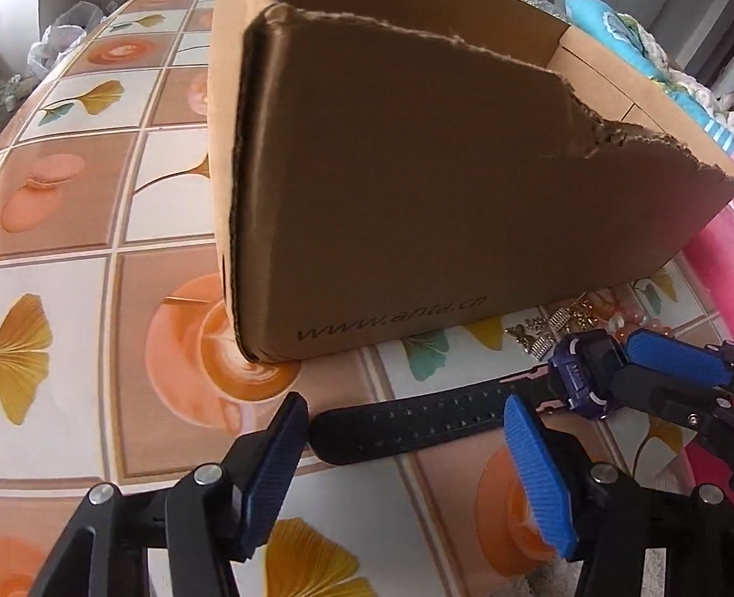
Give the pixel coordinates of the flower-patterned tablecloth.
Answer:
(58, 344)

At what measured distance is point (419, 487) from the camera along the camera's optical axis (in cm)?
12.1

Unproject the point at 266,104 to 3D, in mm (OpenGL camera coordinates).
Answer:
(-16, 29, -53)

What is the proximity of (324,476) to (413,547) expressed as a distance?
3.8 centimetres

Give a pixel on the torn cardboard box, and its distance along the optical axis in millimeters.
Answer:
(438,185), 80 millimeters

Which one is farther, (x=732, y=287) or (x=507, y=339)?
(x=732, y=287)

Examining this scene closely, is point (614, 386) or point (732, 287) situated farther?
point (732, 287)

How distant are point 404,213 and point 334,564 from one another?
104mm

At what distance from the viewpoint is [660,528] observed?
0.173ft

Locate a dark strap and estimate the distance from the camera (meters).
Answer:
(425, 416), 0.135 meters

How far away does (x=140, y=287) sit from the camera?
136mm

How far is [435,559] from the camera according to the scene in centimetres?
10.7

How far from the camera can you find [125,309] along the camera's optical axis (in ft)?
0.421

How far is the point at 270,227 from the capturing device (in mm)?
76

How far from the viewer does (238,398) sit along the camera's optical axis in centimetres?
12.4

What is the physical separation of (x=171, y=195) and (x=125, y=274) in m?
0.049

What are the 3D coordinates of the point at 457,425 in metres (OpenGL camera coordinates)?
(0.033, -0.047, -0.135)

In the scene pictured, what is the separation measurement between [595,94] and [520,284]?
0.241 meters

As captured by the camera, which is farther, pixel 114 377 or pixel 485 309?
pixel 485 309

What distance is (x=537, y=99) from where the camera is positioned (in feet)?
0.210
